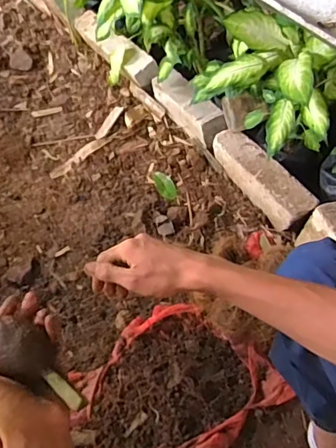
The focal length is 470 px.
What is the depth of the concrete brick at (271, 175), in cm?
114.4
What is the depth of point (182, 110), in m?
1.228
